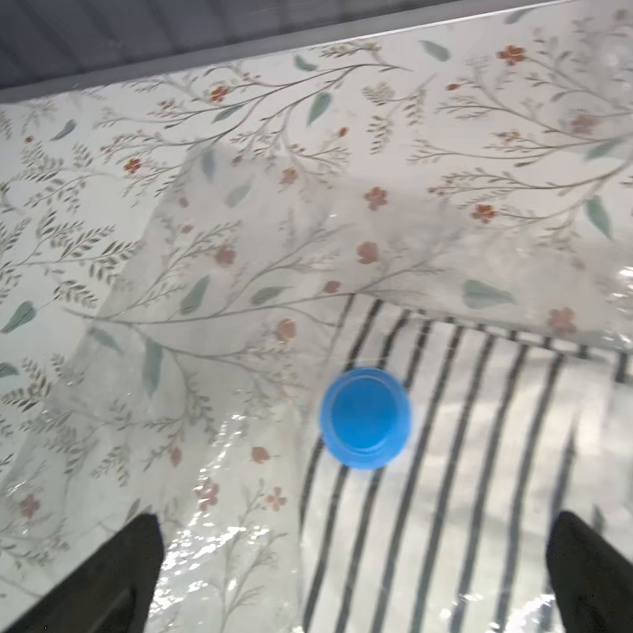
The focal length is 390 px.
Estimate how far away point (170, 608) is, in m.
0.228
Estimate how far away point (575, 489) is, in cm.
20.7
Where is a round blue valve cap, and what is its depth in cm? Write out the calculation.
Location: (366, 407)
Opposite edges: (320, 418), (410, 418)
Span in pixels = 410 - 320 = 90 px
Real span: about 4.9 cm
Depth = focal length * real span / span in pixels = 390 * 4.9 / 90 = 21.2 cm
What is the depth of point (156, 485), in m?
0.250
